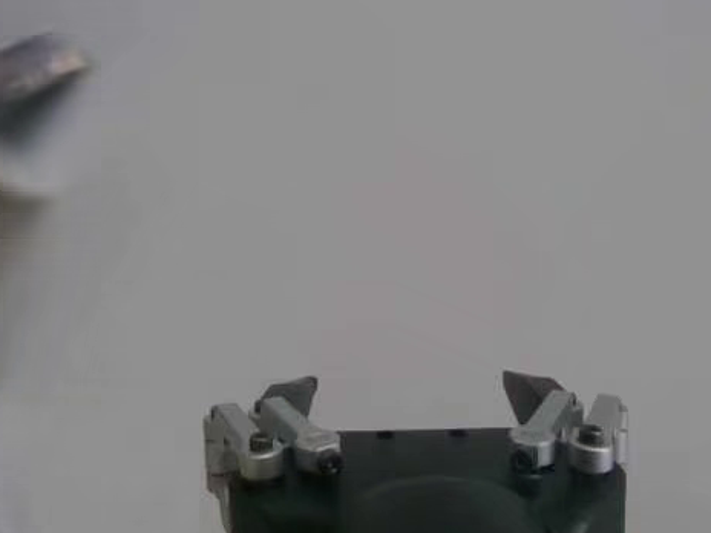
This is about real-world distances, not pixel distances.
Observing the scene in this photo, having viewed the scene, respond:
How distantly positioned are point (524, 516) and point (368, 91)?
1.657 ft

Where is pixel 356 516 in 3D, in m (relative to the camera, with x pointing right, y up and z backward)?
(0.000, -0.062, -0.123)

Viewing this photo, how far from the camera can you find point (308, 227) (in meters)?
0.54

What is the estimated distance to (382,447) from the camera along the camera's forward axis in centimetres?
15.2

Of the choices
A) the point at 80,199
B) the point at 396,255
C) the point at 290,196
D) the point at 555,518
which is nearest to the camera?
the point at 555,518

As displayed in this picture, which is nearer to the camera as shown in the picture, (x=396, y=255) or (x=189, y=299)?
(x=396, y=255)

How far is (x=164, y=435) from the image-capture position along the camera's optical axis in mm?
556

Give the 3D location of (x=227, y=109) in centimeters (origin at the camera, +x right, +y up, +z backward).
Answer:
(-16.0, 19.9, -66.0)

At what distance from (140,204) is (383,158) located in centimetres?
35.5

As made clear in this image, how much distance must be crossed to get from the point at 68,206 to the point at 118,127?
0.13 m

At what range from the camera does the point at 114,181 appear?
719mm

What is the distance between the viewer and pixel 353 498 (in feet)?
0.43

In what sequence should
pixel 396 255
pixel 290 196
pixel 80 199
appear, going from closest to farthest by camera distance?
pixel 396 255 < pixel 290 196 < pixel 80 199

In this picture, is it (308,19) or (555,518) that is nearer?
(555,518)

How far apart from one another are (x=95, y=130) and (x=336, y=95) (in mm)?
400

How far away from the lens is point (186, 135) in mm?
681

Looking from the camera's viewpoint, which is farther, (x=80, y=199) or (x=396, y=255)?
(x=80, y=199)

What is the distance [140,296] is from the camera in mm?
650

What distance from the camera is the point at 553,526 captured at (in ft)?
0.39

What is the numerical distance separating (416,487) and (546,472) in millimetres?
40

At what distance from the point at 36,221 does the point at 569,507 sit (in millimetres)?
835

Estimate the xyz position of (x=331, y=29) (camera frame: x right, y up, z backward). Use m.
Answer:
(-0.027, 0.282, -0.609)

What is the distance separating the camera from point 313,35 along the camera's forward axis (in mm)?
622
